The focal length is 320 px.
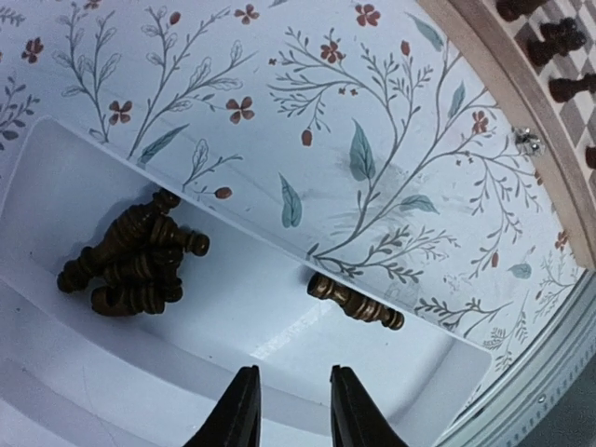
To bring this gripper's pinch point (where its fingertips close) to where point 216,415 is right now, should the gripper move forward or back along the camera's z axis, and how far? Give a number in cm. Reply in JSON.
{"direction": "back", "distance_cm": 2.9}

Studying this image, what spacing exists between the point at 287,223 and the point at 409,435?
0.169 metres

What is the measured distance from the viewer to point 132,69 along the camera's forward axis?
137 mm

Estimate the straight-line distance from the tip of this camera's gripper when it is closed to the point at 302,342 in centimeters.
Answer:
7.2

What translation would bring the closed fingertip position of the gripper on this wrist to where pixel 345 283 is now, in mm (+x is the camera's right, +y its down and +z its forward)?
(24, -20, 58)

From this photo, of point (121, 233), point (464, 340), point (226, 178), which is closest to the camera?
point (121, 233)

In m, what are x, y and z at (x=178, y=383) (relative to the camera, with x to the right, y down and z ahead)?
(-0.058, 0.081, 0.136)

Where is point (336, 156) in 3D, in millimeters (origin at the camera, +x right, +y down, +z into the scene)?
(21, -32, 159)

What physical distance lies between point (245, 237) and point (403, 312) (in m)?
0.097

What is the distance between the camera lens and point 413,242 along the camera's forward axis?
0.171m

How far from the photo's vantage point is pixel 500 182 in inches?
7.06

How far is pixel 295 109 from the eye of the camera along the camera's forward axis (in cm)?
15.3

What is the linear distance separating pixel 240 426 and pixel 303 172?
118 mm

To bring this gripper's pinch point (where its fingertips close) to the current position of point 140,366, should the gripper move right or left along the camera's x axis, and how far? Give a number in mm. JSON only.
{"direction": "left", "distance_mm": 75}

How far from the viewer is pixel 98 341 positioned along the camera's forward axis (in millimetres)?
123

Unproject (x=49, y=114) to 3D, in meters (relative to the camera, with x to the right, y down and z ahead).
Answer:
(-0.133, -0.057, 0.130)

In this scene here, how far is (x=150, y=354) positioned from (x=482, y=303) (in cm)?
20.7

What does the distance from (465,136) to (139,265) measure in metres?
0.193

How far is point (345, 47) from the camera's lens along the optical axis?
0.505 ft

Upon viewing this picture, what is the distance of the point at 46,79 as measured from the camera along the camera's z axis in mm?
127

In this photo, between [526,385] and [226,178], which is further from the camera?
[526,385]

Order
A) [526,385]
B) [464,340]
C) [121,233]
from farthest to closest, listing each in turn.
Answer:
1. [526,385]
2. [464,340]
3. [121,233]

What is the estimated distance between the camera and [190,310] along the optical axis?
0.499ft

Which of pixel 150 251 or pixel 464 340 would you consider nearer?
pixel 150 251

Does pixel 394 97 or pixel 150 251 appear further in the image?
pixel 394 97

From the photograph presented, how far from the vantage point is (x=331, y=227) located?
0.162 meters

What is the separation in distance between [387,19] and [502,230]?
0.505ft
